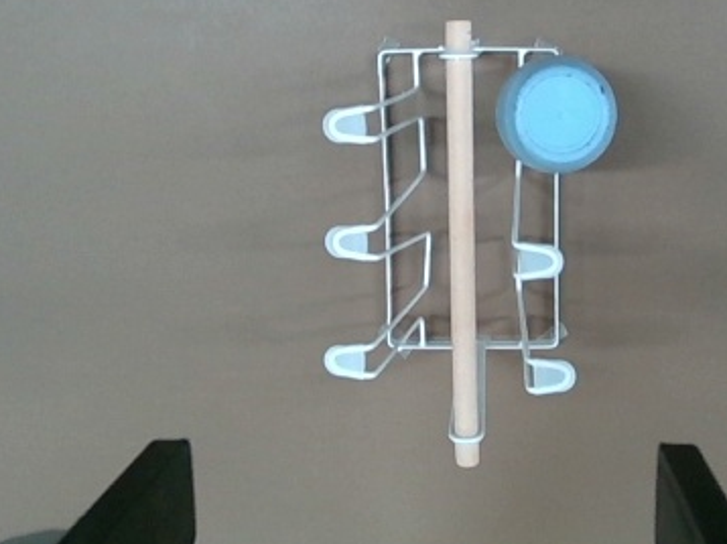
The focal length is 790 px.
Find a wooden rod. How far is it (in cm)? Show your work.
Location: (457, 240)
Edges: (458, 21), (466, 467)
Size in the image = sqrt((466 - 458)^2 + (467 - 21)^2) = 446 px
Actual size: about 24.9 cm
Depth = focal length * actual size / size in the image = 790 * 24.9 / 446 = 44.1 cm
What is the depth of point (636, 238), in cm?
60.0
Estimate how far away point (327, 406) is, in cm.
63.3
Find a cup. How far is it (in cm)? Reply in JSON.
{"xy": [553, 112], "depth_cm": 42.7}
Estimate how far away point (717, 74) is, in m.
0.576
